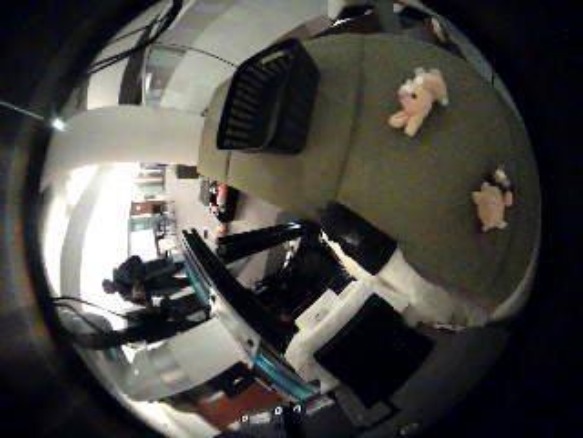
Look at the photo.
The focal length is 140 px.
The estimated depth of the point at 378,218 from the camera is 11.5 inches.
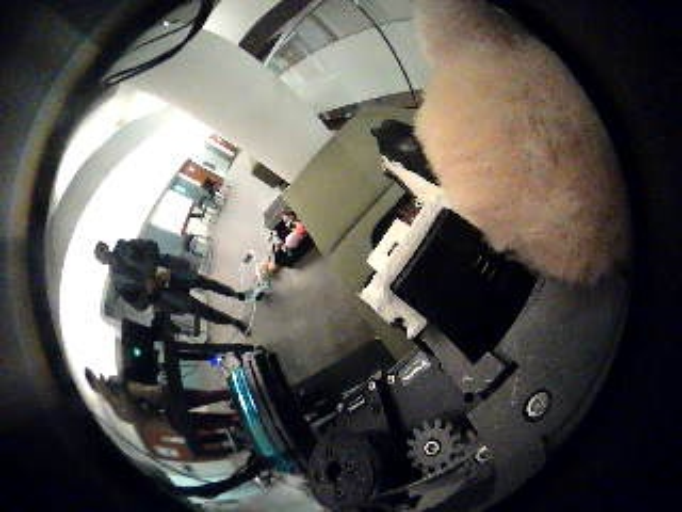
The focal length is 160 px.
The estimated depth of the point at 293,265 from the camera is 54.5 inches.
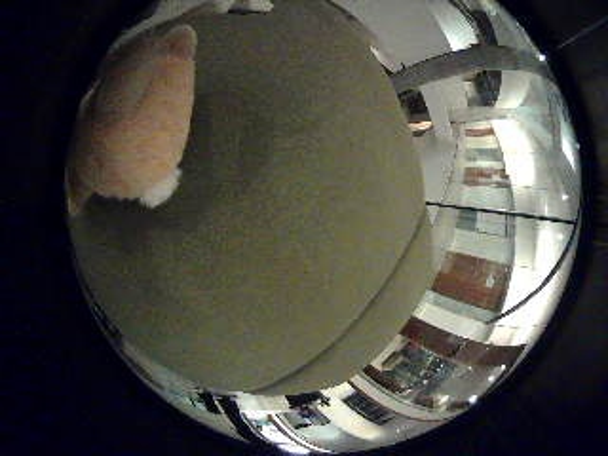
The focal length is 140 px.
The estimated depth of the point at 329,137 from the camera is 5.7 inches.
